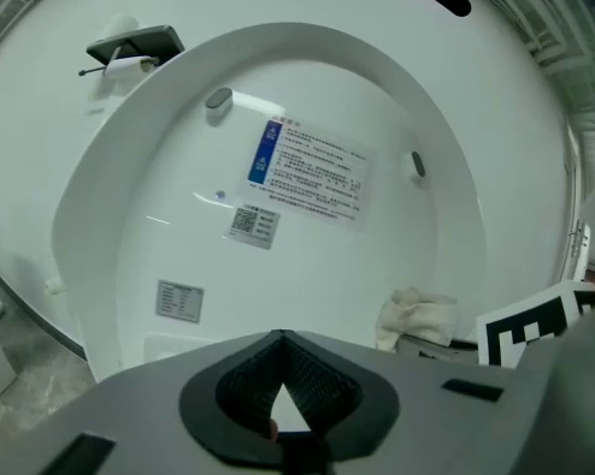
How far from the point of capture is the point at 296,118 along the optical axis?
0.20 meters

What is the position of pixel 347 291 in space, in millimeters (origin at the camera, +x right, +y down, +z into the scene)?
(57, 61, 199)

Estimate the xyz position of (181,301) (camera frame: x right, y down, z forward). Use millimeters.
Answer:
(-116, 64, 155)

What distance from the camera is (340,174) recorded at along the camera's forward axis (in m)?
0.20

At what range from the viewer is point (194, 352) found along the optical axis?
70mm

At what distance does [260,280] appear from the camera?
0.579ft

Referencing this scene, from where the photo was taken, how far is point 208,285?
0.16m

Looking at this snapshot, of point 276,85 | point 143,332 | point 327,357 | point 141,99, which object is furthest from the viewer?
point 276,85

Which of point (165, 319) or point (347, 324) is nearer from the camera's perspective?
point (165, 319)

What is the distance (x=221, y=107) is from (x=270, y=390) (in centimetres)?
24.9

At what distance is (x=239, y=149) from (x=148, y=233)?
129mm

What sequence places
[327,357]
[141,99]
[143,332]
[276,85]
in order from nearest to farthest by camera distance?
[327,357], [141,99], [143,332], [276,85]

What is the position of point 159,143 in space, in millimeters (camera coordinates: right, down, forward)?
(-144, -102, 151)

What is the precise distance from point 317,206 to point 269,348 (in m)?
0.15

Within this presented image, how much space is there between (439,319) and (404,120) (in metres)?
0.28

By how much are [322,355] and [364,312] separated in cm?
14.9

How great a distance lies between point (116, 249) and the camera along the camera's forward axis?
135 millimetres

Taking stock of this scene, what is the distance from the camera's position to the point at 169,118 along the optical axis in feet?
0.49

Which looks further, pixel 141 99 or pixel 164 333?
pixel 164 333

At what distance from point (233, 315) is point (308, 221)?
12.5 centimetres

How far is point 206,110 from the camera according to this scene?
159 millimetres

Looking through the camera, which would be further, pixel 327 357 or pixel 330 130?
pixel 330 130

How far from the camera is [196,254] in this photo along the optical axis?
162 millimetres
